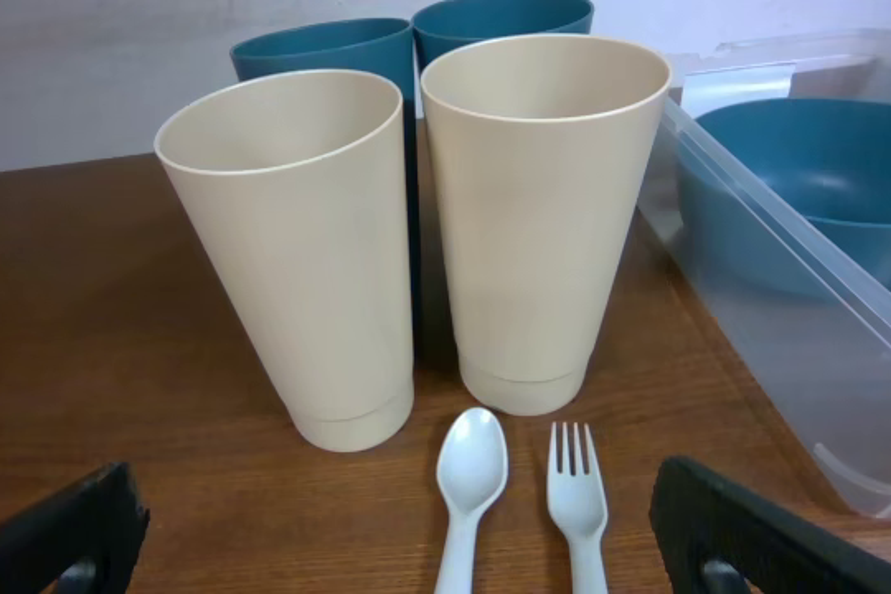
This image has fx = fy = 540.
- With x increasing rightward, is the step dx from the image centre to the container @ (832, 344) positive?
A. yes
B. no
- A
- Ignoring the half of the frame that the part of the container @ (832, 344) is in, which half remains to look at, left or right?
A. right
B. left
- B
